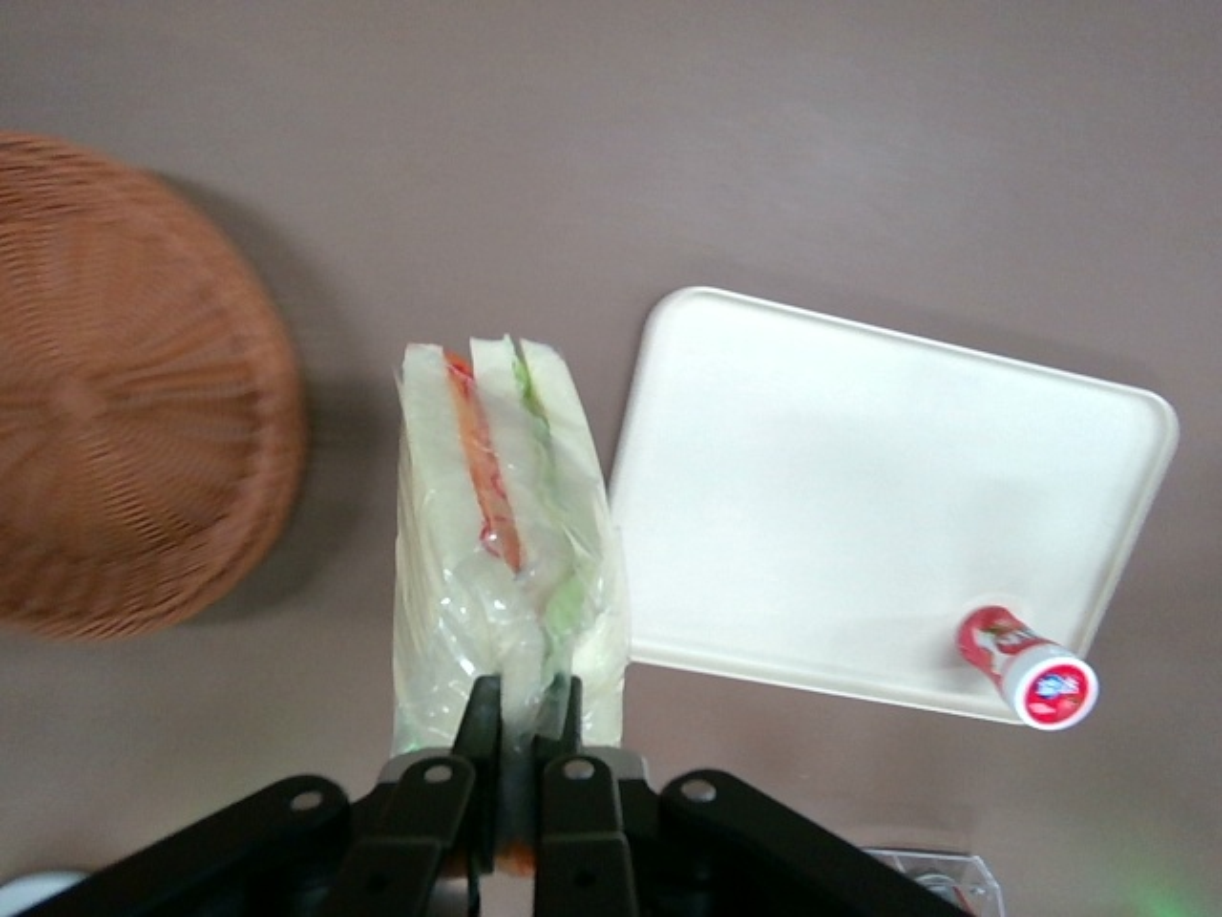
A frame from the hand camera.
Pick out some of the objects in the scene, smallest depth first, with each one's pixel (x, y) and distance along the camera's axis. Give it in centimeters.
1. brown wicker basket: [153, 430], 46.5 cm
2. small red white bottle: [1045, 682], 47.7 cm
3. white rectangular tray: [800, 499], 51.9 cm
4. clear plastic container: [969, 883], 60.9 cm

